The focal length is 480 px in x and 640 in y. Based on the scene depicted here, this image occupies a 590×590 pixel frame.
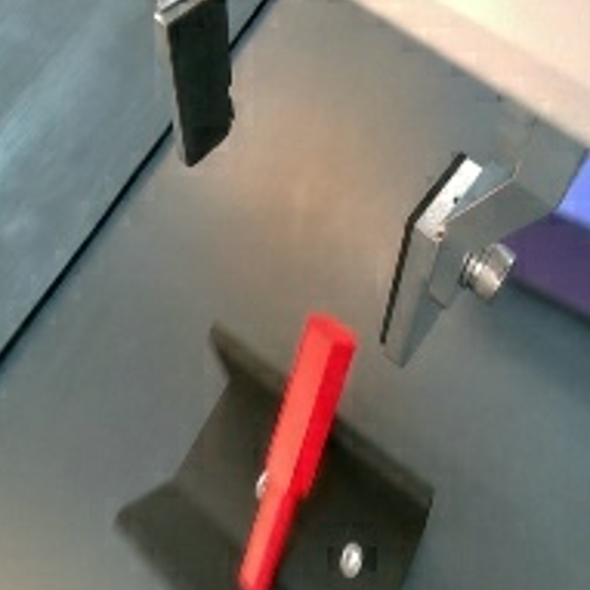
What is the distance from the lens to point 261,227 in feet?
1.074

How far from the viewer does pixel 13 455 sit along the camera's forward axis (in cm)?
28.3

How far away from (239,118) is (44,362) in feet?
0.636

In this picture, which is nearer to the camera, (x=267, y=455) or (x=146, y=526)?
(x=146, y=526)

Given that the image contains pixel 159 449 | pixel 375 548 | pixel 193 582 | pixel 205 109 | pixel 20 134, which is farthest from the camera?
pixel 20 134

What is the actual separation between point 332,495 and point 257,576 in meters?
0.049

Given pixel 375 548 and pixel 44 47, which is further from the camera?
pixel 44 47

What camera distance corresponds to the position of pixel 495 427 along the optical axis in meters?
0.250

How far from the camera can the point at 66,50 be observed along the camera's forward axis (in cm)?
34.3

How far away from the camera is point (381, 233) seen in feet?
1.019

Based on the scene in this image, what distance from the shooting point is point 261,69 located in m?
0.394

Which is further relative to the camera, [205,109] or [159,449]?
[159,449]

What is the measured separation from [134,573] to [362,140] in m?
0.253

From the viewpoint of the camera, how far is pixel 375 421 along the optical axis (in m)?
0.261

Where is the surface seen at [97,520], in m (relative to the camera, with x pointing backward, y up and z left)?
(-0.259, -0.095, 0.110)

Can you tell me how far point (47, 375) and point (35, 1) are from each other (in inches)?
7.84

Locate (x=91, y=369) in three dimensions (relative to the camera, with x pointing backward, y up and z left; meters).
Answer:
(-0.301, -0.036, 0.131)

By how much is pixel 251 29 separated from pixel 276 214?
0.158 meters

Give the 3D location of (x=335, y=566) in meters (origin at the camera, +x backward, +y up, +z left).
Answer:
(-0.226, -0.097, -0.019)

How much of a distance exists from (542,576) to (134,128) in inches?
13.11

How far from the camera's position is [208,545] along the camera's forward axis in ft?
0.747

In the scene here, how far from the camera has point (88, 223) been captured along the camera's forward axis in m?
0.340

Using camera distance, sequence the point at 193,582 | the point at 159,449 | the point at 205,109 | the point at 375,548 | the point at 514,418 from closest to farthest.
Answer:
the point at 205,109 < the point at 193,582 < the point at 375,548 < the point at 514,418 < the point at 159,449
